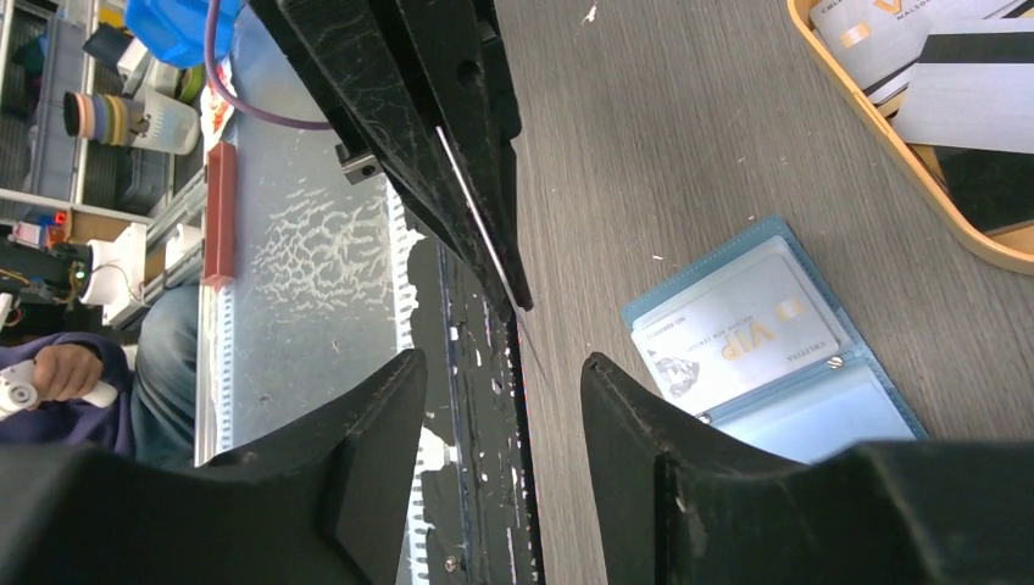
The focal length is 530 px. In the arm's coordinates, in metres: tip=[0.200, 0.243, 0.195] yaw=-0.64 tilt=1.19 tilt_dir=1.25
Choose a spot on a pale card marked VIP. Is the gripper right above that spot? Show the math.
Pale card marked VIP: at (732, 336)
Spot straight below the gripper: (702, 382)
Error right in the image ~ 0.018 m
Error up in the image ~ 0.022 m
Image right, in the arm's axes = (cos(yaw), sin(yaw)) = (cos(-0.64), sin(-0.64)) = (0.802, -0.597)
Image up, in the arm's axes = (-sin(yaw), cos(yaw)) = (0.597, 0.802)
Move = error right * image right + error up * image up = 0.018 * (0.802, -0.597) + 0.022 * (0.597, 0.802) = (0.028, 0.007) m
Goal = tip + move = (0.200, 0.243) + (0.028, 0.007) = (0.228, 0.250) m
Length of the move = sqrt(0.028**2 + 0.007**2) = 0.029 m
Lined up (within 0.02 m)? 0.029 >= 0.02, so no
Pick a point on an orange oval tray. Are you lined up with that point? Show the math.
Orange oval tray: at (883, 122)
Spot straight below the gripper: (702, 382)
Error right in the image ~ 0.095 m
Error up in the image ~ 0.103 m
Image right, in the arm's axes = (cos(yaw), sin(yaw)) = (cos(-0.64), sin(-0.64)) = (0.802, -0.597)
Image up, in the arm's axes = (-sin(yaw), cos(yaw)) = (0.597, 0.802)
Move = error right * image right + error up * image up = 0.095 * (0.802, -0.597) + 0.103 * (0.597, 0.802) = (0.138, 0.026) m
Goal = tip + move = (0.200, 0.243) + (0.138, 0.026) = (0.338, 0.269) m
Length of the move = sqrt(0.138**2 + 0.026**2) = 0.140 m
Lined up (within 0.02 m)? 0.140 >= 0.02, so no
